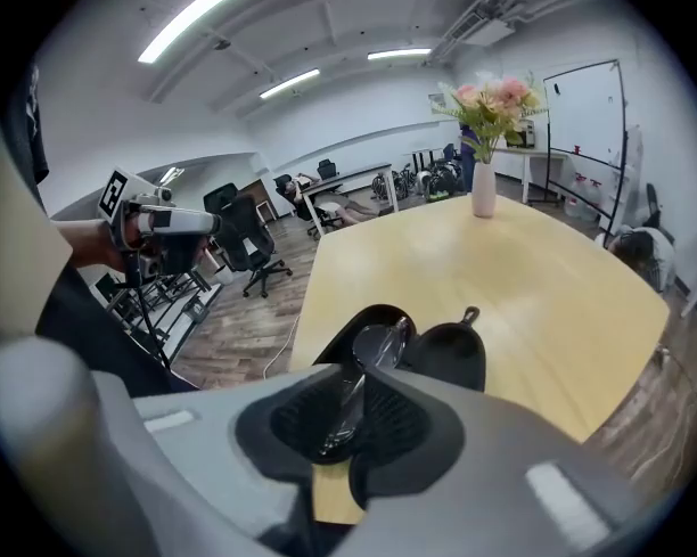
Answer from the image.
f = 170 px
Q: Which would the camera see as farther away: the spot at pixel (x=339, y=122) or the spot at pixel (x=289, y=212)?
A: The spot at pixel (x=289, y=212)
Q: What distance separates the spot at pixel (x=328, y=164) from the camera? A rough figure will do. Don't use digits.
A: Fourteen feet
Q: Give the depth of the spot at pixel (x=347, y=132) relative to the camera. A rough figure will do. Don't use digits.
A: Thirteen feet
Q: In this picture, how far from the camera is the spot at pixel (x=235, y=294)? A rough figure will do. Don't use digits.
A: Seven feet
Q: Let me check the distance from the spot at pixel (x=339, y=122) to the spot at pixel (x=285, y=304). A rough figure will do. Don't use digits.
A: Sixteen feet
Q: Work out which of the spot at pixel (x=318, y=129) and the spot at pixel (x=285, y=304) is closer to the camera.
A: The spot at pixel (x=285, y=304)
